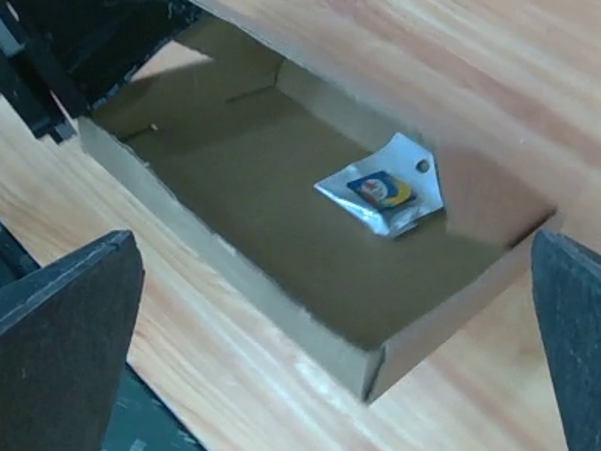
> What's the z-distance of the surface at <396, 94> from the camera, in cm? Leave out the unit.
38.9
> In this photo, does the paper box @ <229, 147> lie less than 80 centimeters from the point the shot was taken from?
yes
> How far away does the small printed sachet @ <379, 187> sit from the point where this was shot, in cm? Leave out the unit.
33.9
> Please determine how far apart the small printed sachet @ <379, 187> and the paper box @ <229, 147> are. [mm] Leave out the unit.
82
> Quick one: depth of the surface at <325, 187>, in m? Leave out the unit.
0.334
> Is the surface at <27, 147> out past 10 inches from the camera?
yes
